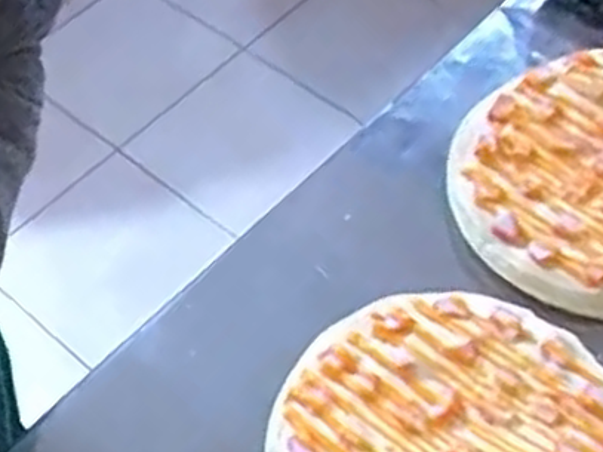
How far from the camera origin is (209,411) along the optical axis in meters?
0.645

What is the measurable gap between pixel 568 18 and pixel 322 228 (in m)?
0.276

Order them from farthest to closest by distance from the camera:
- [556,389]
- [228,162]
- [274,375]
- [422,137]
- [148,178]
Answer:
[228,162] > [148,178] > [422,137] > [274,375] > [556,389]

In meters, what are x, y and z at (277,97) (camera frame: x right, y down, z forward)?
(-0.043, -0.224, 1.756)

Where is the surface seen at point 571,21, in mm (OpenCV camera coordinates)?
(205, -156, 785)

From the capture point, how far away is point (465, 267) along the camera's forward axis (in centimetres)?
63.5

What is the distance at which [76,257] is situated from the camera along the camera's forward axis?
1.728m

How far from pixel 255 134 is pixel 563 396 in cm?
128.3

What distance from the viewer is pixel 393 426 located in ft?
1.840

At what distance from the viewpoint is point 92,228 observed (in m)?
1.711

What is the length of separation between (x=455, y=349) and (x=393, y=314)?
0.137ft

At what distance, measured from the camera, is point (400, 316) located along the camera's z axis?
600 millimetres

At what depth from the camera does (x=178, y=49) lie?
182.8 cm

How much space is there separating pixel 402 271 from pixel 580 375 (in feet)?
0.415

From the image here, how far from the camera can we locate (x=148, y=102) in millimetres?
1875

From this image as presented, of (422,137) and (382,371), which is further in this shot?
(422,137)

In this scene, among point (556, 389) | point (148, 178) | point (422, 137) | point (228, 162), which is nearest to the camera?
point (556, 389)

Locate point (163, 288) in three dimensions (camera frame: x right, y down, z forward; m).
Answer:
(-0.230, 0.104, 1.647)

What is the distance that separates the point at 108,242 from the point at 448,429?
121.2 cm

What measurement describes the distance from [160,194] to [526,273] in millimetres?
1066

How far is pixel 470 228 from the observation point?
639 mm

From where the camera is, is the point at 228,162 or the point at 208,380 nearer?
the point at 208,380

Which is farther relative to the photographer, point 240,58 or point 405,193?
point 240,58
